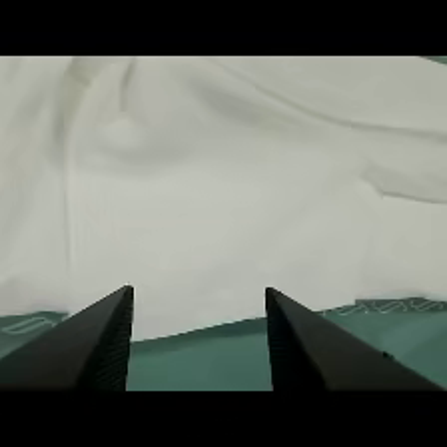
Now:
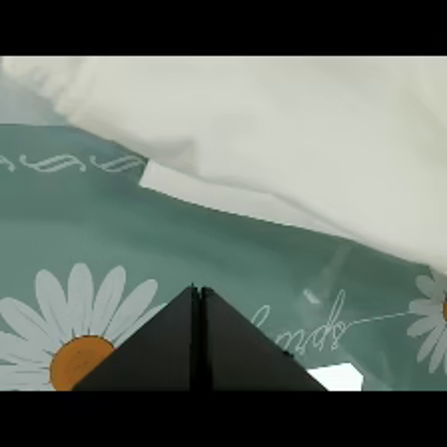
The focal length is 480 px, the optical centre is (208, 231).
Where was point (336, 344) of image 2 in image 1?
out of view
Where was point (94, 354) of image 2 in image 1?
out of view
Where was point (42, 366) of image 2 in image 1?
out of view
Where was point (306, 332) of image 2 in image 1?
out of view
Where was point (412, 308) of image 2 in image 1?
out of view
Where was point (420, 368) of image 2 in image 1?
out of view
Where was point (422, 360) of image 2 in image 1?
out of view
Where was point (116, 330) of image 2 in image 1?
out of view
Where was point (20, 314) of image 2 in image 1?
out of view
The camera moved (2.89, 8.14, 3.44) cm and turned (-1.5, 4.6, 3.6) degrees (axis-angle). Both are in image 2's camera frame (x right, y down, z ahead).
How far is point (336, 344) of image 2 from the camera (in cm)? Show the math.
In image 1: out of view, so can't triangulate
Depth by eye: about 34.6 cm
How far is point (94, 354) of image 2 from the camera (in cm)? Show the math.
In image 1: out of view, so can't triangulate
Depth by eye: about 26.5 cm
